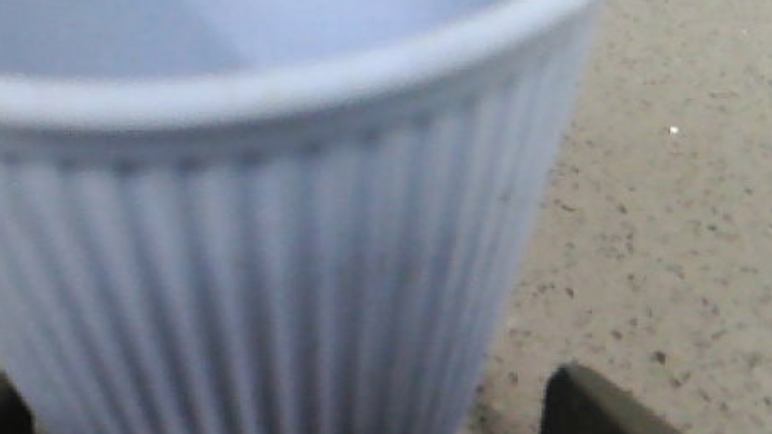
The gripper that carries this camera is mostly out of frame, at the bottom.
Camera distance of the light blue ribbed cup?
2.1 in
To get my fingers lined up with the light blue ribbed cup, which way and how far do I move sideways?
0.3 in left
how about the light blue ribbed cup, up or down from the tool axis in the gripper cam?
up
